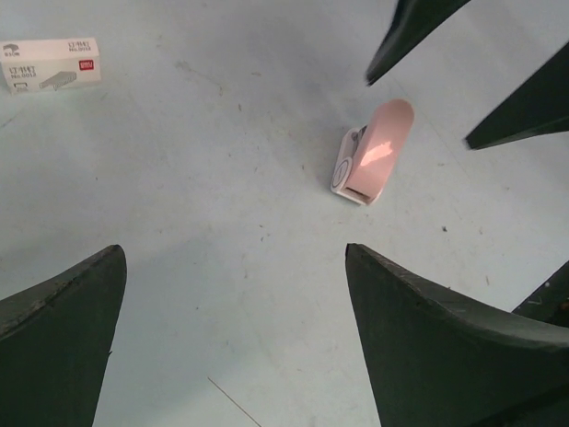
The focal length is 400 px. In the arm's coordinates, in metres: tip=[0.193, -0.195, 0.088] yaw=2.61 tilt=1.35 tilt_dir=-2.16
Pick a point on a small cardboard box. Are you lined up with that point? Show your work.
Small cardboard box: at (46, 65)
Where the gripper would land, going straight down: (198, 303)
Offset right in the picture ~ -0.100 m
Offset up in the picture ~ 0.127 m
Picture right, in the arm's axes = (cos(yaw), sin(yaw)) = (cos(2.61), sin(2.61)) = (-0.862, 0.507)
Picture up, in the arm's axes = (-sin(yaw), cos(yaw)) = (-0.507, -0.862)
Move = offset right * picture right + offset up * picture up = -0.100 * (-0.862, 0.507) + 0.127 * (-0.507, -0.862) = (0.022, -0.160) m
Target = tip + move = (0.193, -0.195) + (0.022, -0.160) = (0.215, -0.355) m
Distance to move = sqrt(0.022**2 + (-0.160)**2) = 0.162 m
Lined up (within 0.02 m)? 0.162 >= 0.02, so no
